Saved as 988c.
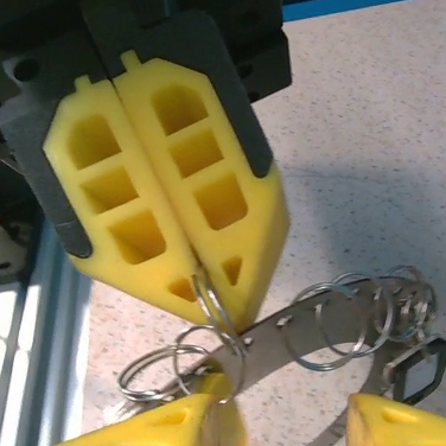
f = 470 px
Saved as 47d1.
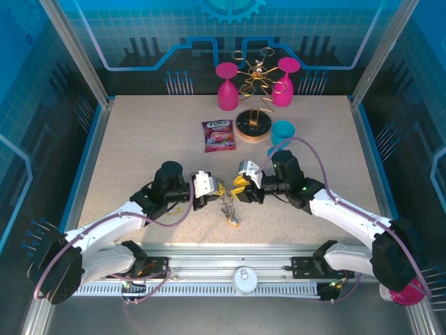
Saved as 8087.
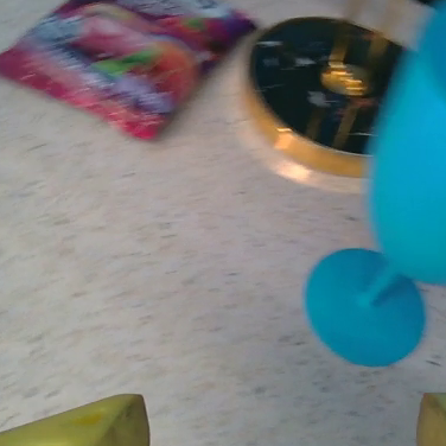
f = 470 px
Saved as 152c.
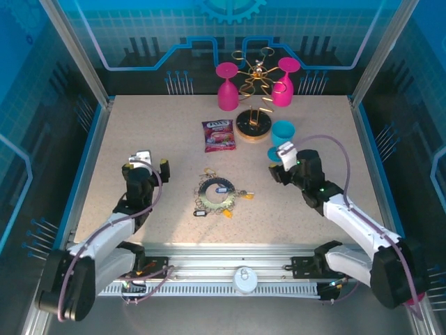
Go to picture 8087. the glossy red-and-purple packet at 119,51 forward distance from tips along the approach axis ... 26.3 cm
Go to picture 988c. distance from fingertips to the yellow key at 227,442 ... 2.5 cm
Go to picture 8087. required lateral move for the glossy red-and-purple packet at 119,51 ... Left
